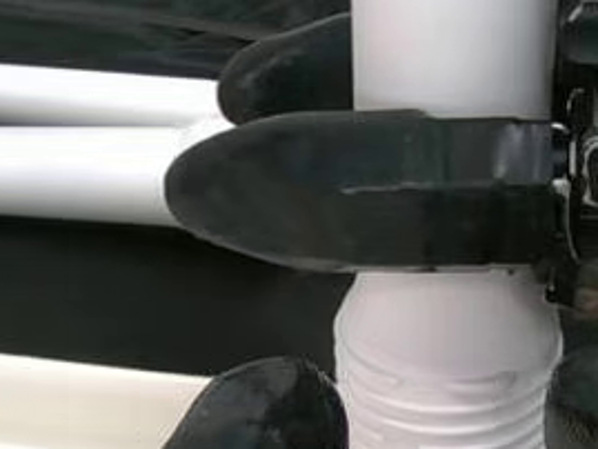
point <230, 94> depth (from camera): 21 cm
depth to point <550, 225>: 15 cm
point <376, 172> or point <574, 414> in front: point <574, 414>
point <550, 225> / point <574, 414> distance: 7 cm
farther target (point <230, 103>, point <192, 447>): point <230, 103>
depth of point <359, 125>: 15 cm
